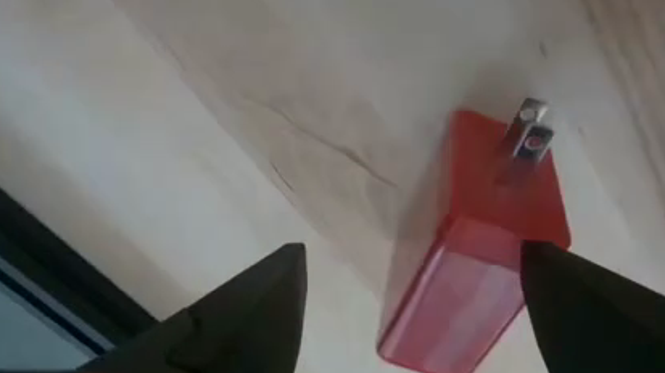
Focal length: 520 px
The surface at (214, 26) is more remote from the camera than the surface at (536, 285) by fifty-two millimetres.
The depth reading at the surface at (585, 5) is one hundred twenty-four millimetres.
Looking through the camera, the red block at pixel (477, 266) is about one hundred fifteen millimetres away.
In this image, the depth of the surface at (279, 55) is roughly one hundred fifty millimetres.
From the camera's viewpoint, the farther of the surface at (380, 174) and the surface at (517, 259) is the surface at (380, 174).
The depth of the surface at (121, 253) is two hundred eighteen millimetres.
